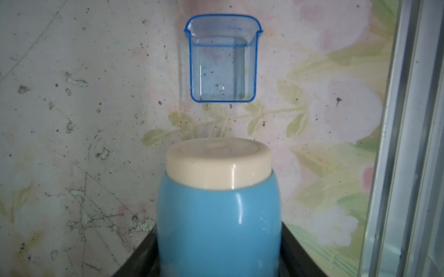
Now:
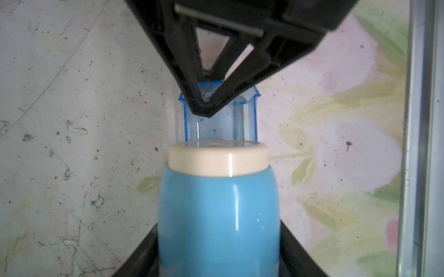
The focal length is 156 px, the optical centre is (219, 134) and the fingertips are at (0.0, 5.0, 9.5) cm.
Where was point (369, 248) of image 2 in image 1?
[348, 191]
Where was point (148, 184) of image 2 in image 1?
[152, 137]
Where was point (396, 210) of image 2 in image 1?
[373, 158]
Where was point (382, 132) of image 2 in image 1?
[368, 90]
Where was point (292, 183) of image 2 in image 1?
[287, 135]
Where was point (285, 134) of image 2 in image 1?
[282, 90]
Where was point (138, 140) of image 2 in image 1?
[141, 93]
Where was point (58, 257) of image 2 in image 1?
[66, 206]
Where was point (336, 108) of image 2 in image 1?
[330, 66]
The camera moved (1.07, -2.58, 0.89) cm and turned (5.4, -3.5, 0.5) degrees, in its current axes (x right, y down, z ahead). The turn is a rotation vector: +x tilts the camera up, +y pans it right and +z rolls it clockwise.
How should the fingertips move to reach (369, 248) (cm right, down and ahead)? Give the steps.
Match in image 1: (348, 191)
Lens distortion: small
With the camera's turn undone = (348, 191) rotated by (-5.4, 3.5, -0.5) degrees = (372, 211)
Disparity in y = 211 − 248 = -37 px
Pixels from centre = 211 − 134 = 77 px
Depth = (focal length × move down − pixels from centre × move ahead) / disparity = (156 × (-2.58) − 77 × 0.89) / (-37) = (-402.48 − 68.53) / (-37) = -471.01 / (-37) = 12.7 cm
Right of the camera ≈ 12.3 cm
Down from the camera ≈ 8.8 cm
Offset = (right, down, depth) − fingertips = (12.3, 8.8, 12.7) − (0.0, 5.0, 9.5) = (12.3, 3.8, 3.2) cm
Would the fingertips close on that exact spot? no
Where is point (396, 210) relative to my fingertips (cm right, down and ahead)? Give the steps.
Match in image 1: (373, 158)
Lens distortion: small, but non-square pixels can throw off triangulation
Estimated depth ≈ 13.3 cm
Right of the camera ≈ 15.2 cm
Down from the camera ≈ 6.1 cm
Offset = (right, down, depth) − fingertips = (15.2, 6.1, 13.3) − (0.0, 5.0, 9.5) = (15.2, 1.1, 3.8) cm
Would the fingertips close on that exact spot? no
